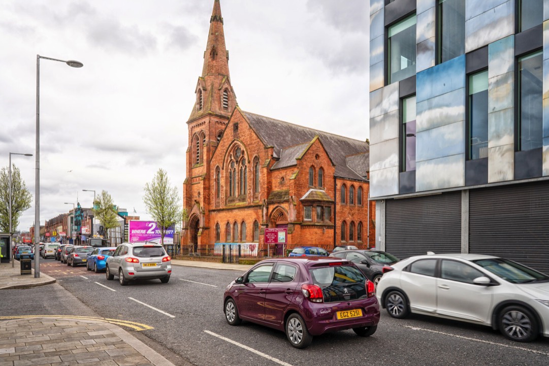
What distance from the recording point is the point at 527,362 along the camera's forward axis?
6.29 metres

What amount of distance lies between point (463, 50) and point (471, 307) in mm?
12614

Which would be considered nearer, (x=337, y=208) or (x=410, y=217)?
(x=410, y=217)

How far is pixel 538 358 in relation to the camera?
6468 mm

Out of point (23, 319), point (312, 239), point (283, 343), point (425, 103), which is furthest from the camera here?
point (312, 239)

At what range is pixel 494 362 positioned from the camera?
247 inches

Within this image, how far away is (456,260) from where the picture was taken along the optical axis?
8738 millimetres

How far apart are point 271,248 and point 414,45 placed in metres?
22.2

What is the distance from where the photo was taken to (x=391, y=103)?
66.7 ft

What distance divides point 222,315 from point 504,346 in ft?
18.6

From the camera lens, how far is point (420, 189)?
18.5 meters

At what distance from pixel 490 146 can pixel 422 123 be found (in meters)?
3.28

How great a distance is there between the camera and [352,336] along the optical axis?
307 inches

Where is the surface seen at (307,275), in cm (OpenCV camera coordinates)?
(55, 154, 714)

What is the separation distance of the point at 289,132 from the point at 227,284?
115 ft

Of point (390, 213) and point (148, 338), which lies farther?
point (390, 213)

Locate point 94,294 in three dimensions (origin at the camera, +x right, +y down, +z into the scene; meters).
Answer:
(-5.81, 3.61, 13.80)

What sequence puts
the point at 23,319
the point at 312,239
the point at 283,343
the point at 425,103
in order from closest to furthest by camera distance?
the point at 283,343, the point at 23,319, the point at 425,103, the point at 312,239

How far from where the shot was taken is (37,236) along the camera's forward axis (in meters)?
18.7

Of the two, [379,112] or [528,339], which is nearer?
[528,339]

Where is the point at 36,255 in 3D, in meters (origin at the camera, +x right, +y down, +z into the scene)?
(-10.72, 3.27, 19.21)

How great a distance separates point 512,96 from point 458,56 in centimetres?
305

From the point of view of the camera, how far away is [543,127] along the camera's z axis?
46.8 feet
